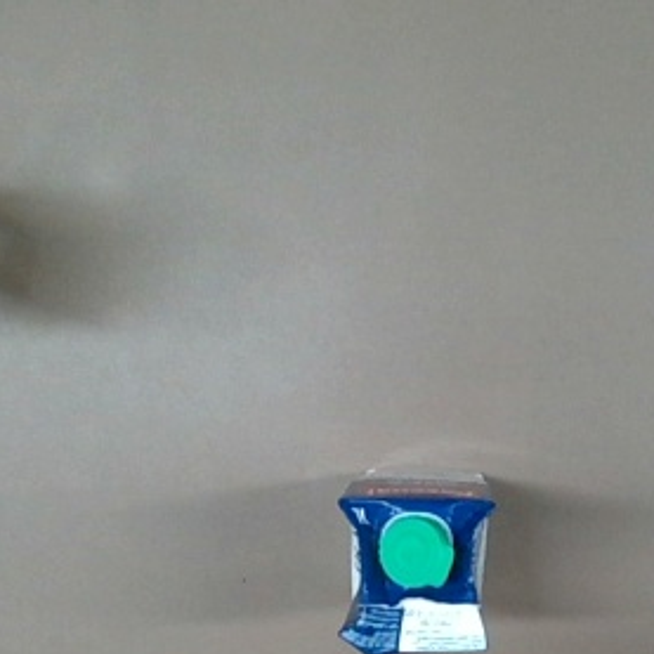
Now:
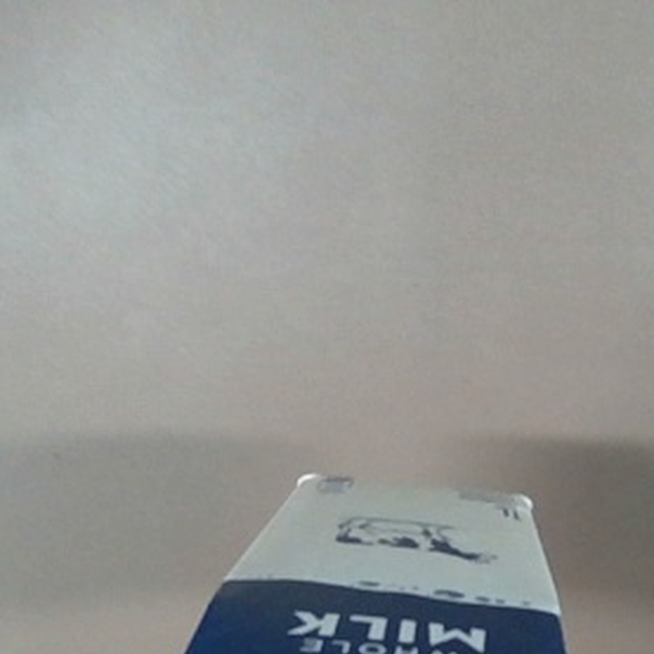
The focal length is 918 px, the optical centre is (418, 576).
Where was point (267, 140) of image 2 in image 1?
[422, 349]
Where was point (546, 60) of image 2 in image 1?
[622, 291]
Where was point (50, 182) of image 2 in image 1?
[259, 382]
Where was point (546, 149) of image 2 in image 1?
[624, 351]
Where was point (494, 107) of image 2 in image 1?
[586, 323]
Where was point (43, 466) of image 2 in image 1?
[237, 594]
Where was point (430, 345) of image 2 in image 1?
[543, 492]
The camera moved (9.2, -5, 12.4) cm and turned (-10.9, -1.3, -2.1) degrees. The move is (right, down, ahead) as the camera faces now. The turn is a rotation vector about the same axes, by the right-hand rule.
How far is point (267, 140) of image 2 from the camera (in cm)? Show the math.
Same point in image 1: (422, 349)
Lens distortion: small
Corrected for the turn = (422, 349) rotated by (10.9, 1.3, 2.1) degrees = (456, 153)
Shift in x = 456 − 267 = 189 px
Pixels from centre = 456 − 418 = 38 px
Depth = (focal length × move right − pixels from centre × move ahead) / shift = (918 × 9.2 − 38 × 12.4) / 189 = (8445.6 − 471.2) / 189 = 7974.4 / 189 = 42.2 cm
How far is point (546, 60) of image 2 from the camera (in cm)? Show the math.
Same point in image 1: (622, 291)
Lens distortion: small
Corrected for the turn = (622, 291) rotated by (10.9, 1.3, 2.1) degrees = (676, 92)
Shift in x = 676 − 546 = 130 px
Pixels from centre = 676 − 418 = 258 px
Depth = (focal length × move right − pixels from centre × move ahead) / shift = (918 × 9.2 − 258 × 12.4) / 130 = (8445.6 − 3199.2) / 130 = 5246.4 / 130 = 40.4 cm
